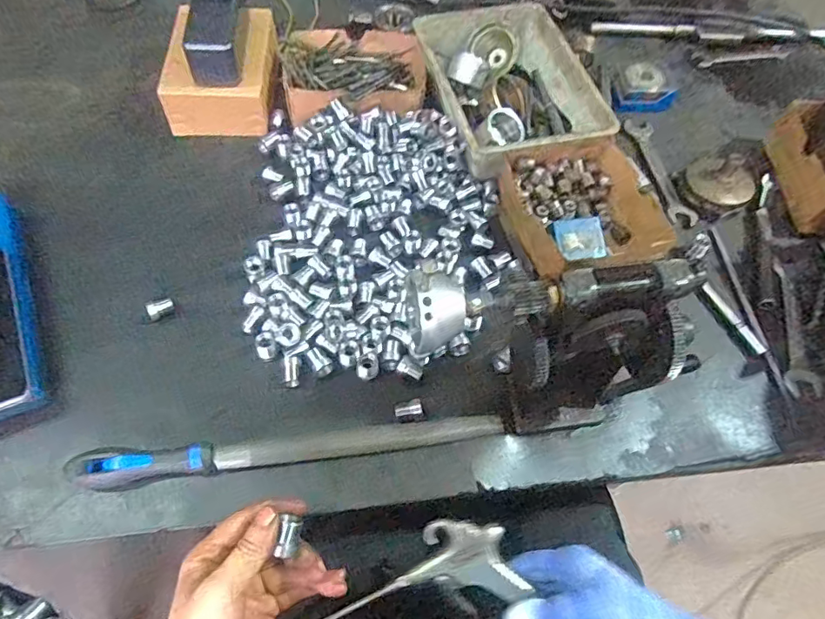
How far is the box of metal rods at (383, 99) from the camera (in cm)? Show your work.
Endpoints: (282, 81), (424, 64)
Physical size ~ 18.1 cm
Size in the image = sqrt((424 - 282)**2 + (81 - 64)**2) = 143 px
Focal length ~ 510 px
Distance = focal length * physical size / size in the image = 510 * 18.1 / 143 = 64.6 cm
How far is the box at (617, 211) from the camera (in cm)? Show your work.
Endpoints: (500, 222), (655, 195)
Physical size ~ 17.2 cm
Size in the image = sqrt((655 - 500)**2 + (222 - 195)**2) = 157 px
Distance = focal length * physical size / size in the image = 510 * 17.2 / 157 = 55.9 cm
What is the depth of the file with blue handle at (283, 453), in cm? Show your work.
Endpoints: (67, 473), (504, 433)
Physical size ~ 37.4 cm
Size in the image = sqrt((504 - 67)**2 + (473 - 433)**2) = 439 px
Distance = focal length * physical size / size in the image = 510 * 37.4 / 439 = 43.4 cm
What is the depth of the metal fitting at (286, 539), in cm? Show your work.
Endpoints: (292, 514), (285, 560)
Physical size ~ 3.0 cm
Size in the image = sqrt((292 - 285)**2 + (560 - 514)**2) = 47 px
Distance = focal length * physical size / size in the image = 510 * 3.0 / 47 = 32.6 cm
